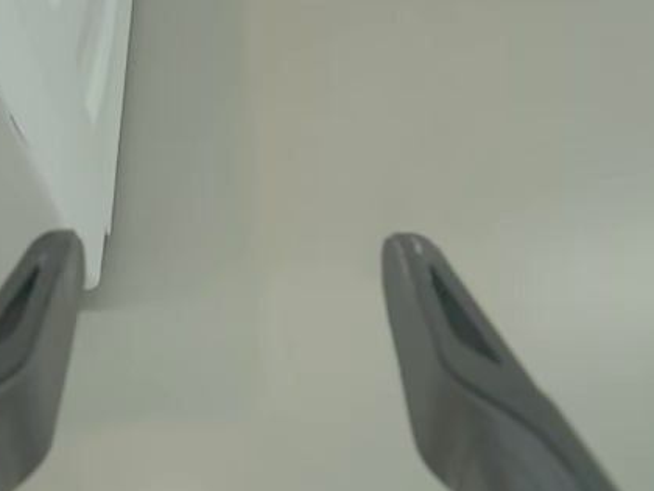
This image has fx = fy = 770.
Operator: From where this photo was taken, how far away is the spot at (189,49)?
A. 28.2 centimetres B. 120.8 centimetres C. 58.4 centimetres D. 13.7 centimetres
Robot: C. 58.4 centimetres
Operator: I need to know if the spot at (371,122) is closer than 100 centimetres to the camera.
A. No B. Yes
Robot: B. Yes
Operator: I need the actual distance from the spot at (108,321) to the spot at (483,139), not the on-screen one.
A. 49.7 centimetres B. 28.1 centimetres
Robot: B. 28.1 centimetres
